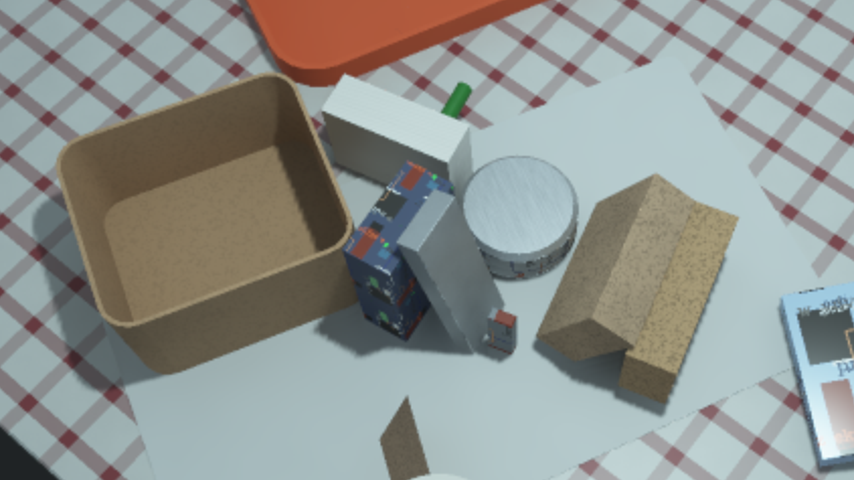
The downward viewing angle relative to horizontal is 62°.
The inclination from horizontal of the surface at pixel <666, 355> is 1°.
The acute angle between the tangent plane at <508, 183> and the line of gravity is 90°.
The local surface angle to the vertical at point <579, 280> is 29°.
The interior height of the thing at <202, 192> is 8.3 cm.
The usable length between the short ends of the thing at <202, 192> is 16.2 cm.
